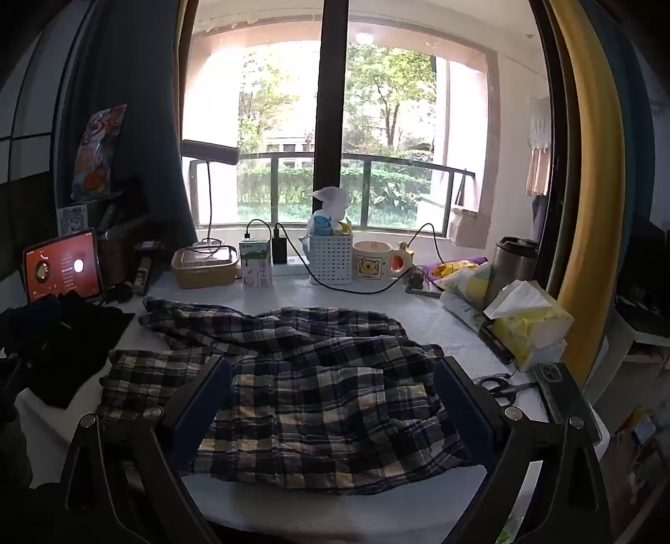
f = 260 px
Seen from the camera, the surface at (127, 234) lies at a depth of 506mm.
Relative to the camera, the surface at (208, 420) sits at a depth of 80mm.
The segment joining the surface at (411, 107) and the surface at (278, 211) has a length of 1509mm.
Of the surface at (136, 293) and the surface at (278, 211), the more distant from the viewpoint is the surface at (278, 211).
